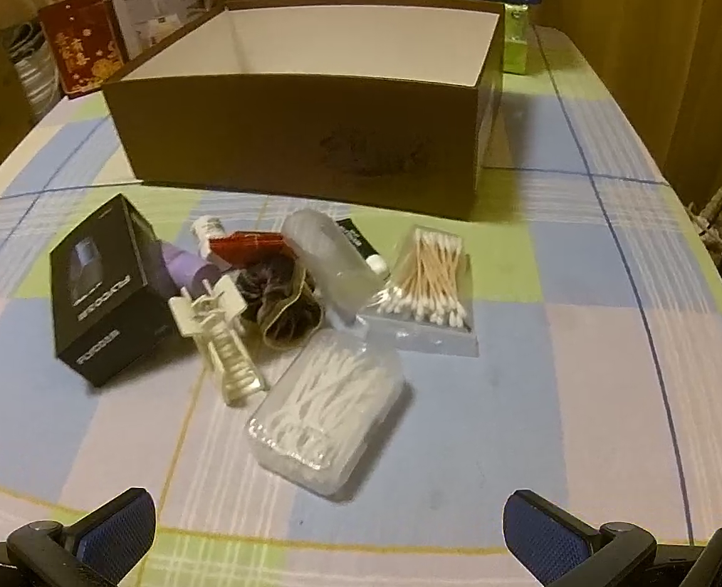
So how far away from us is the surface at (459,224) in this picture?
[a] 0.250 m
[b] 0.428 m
b

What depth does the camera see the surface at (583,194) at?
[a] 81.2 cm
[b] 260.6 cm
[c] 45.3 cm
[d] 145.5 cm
c

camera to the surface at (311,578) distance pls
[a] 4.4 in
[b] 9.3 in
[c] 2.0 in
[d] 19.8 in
b

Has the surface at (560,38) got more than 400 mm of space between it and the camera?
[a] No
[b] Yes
b

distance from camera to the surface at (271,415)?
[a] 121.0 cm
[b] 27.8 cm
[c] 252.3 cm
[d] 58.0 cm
b

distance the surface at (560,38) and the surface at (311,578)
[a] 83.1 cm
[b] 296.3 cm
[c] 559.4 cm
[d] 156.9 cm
a

